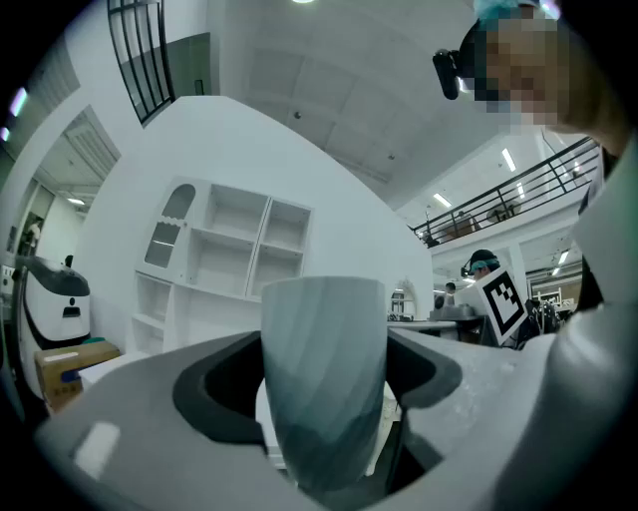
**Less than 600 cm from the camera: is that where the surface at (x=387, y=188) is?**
Yes.

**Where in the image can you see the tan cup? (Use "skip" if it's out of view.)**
skip

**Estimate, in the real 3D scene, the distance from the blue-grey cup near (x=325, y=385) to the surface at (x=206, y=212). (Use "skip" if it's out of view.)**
Roughly 110.3 cm.

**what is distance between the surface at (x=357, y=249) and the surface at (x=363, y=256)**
Roughly 9.0 cm.

